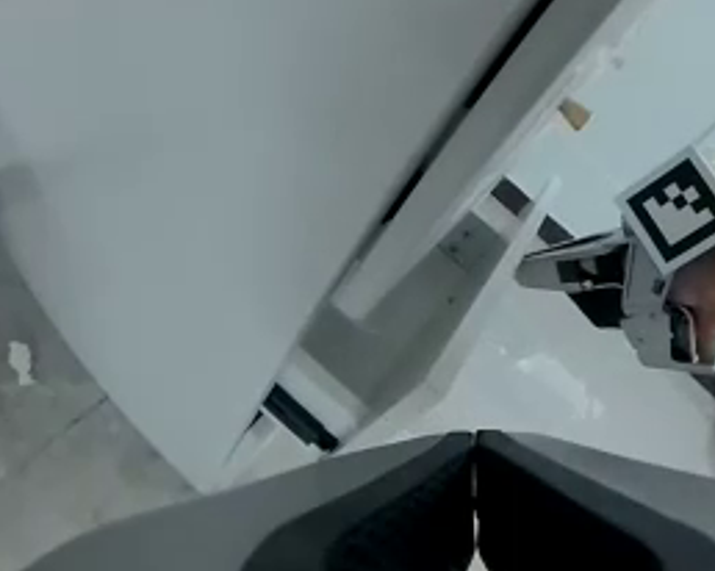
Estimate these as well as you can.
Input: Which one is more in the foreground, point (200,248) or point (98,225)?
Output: point (200,248)
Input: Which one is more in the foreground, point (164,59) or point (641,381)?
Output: point (164,59)
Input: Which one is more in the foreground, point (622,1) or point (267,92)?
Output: point (622,1)
